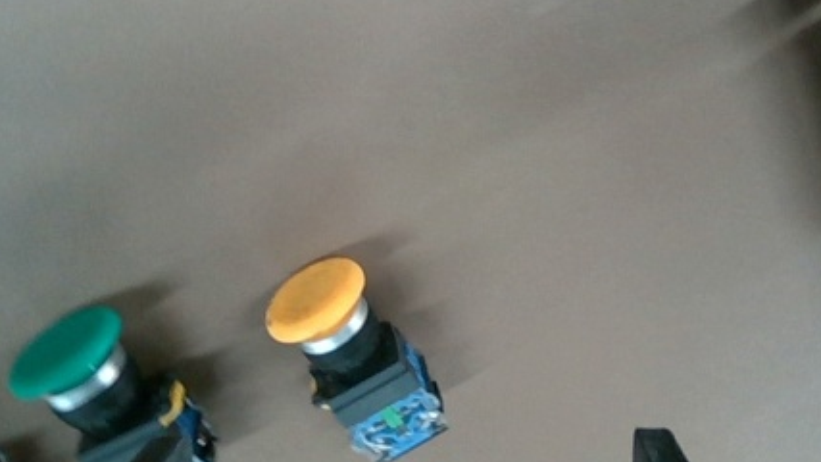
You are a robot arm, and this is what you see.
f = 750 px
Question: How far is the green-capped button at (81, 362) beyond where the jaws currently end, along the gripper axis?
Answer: It's 8.1 cm.

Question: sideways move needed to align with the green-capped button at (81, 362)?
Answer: Close to 11.8 cm to the left.

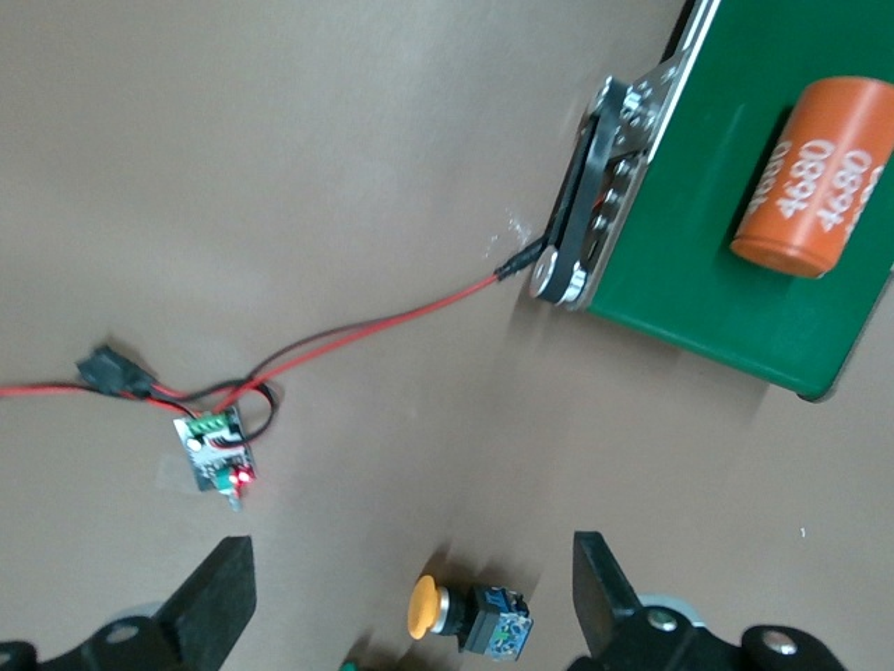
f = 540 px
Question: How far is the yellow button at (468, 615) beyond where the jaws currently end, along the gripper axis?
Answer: It's 18.0 cm.

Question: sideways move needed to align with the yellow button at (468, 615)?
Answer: Close to 2.1 cm to the right.

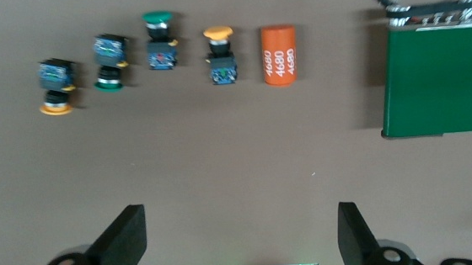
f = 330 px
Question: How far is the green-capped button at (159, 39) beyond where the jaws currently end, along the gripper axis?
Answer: It's 29.3 cm.

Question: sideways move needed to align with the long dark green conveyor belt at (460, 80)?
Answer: Close to 26.3 cm to the right.

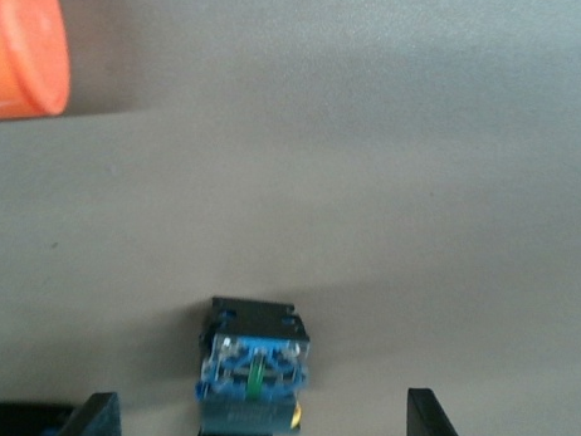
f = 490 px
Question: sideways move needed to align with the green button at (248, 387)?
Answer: Close to 0.6 cm to the left.

